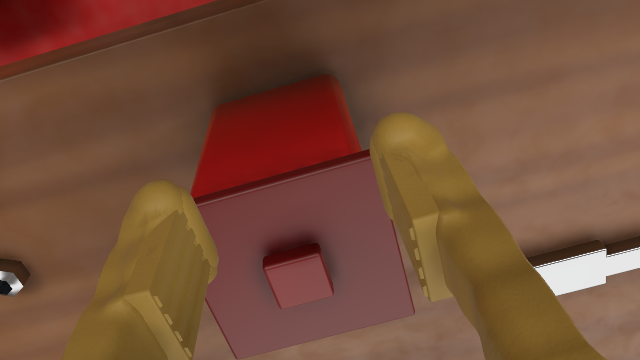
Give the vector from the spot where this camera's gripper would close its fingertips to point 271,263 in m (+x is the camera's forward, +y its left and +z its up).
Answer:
(0.105, 0.015, -0.034)

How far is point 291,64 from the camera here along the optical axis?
0.344 meters

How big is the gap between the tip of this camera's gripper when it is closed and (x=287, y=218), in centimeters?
10.4

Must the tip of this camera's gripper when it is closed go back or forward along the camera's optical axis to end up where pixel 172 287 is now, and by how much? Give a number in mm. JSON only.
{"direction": "back", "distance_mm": 25}

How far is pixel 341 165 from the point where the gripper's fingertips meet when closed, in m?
0.094

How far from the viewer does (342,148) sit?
0.820 ft

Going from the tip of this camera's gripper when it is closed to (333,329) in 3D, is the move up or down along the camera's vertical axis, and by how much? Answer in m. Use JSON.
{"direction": "down", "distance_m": 0.074}

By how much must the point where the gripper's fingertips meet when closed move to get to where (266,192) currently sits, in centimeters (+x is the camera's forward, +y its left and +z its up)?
(9.6, 1.6, -0.1)

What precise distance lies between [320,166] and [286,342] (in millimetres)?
105

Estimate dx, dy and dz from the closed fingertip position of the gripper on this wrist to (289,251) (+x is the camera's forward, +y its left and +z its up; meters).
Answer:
(0.109, 0.006, -0.029)

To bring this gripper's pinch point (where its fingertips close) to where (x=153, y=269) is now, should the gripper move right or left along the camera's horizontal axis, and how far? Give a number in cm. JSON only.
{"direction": "left", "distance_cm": 2.6}

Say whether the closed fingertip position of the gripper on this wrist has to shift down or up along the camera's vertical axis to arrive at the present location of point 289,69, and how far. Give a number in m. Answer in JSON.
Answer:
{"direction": "up", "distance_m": 0.078}

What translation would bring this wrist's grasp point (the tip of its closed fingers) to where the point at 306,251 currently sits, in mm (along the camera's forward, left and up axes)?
(106, -2, -28)

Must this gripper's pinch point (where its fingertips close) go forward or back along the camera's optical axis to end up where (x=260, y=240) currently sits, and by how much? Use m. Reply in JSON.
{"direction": "forward", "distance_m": 0.108}

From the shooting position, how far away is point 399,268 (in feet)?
0.848

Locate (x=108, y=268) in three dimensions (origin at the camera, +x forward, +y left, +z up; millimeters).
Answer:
(113, 46, -19)

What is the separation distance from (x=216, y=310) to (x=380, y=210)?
3.84 inches

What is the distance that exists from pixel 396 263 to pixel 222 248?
0.084m

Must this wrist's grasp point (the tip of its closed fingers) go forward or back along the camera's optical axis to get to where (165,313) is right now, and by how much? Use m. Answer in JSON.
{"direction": "back", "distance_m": 0.031}

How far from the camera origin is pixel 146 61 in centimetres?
33.6
